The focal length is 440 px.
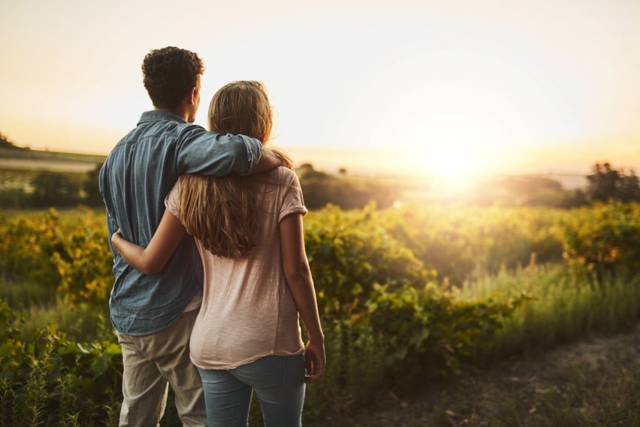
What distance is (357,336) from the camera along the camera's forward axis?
4129 mm

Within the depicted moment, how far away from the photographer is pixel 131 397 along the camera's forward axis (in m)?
1.99

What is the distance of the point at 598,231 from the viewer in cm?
677

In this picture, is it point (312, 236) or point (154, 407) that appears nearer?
point (154, 407)

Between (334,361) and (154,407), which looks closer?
(154,407)

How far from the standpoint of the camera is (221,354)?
163cm

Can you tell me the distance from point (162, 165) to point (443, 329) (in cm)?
300

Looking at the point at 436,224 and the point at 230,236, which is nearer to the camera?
the point at 230,236

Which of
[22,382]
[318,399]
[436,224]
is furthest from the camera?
[436,224]

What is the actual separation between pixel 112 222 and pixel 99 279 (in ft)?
10.5

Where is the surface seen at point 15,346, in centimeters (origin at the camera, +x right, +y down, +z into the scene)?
(-182, 80, 264)

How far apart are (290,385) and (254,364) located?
0.17 m

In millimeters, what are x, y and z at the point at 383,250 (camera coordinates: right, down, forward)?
(629, 366, 4367)

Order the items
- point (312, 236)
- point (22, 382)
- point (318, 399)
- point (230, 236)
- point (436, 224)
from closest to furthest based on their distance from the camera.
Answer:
point (230, 236)
point (22, 382)
point (318, 399)
point (312, 236)
point (436, 224)

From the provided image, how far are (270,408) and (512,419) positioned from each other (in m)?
2.59

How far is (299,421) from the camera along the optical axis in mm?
1771

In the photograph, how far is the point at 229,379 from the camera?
66.7 inches

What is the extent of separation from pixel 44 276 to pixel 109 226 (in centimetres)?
504

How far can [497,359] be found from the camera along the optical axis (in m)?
4.49

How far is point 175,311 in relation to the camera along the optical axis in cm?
182

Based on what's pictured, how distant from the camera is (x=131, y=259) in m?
1.77

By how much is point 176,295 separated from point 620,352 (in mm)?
4744

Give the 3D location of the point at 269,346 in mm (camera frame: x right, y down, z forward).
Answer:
(-188, 490, 1627)
